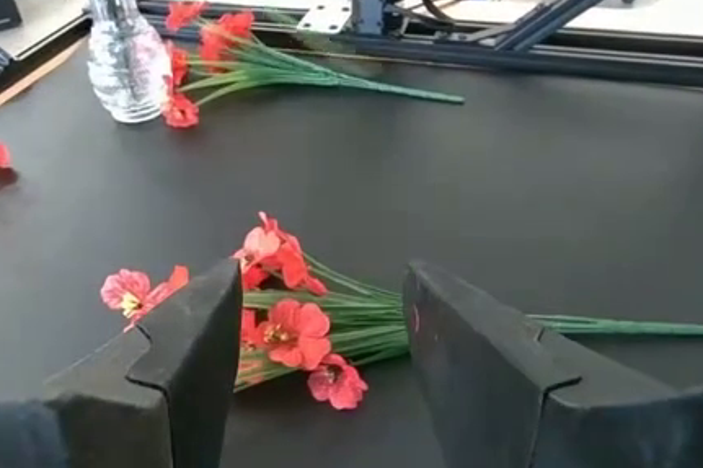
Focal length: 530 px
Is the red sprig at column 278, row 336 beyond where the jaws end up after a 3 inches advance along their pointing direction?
Yes
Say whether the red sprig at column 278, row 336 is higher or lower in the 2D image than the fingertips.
Lower
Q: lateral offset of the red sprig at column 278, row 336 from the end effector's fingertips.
Left by 0.012 meters
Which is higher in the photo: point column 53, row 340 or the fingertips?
The fingertips
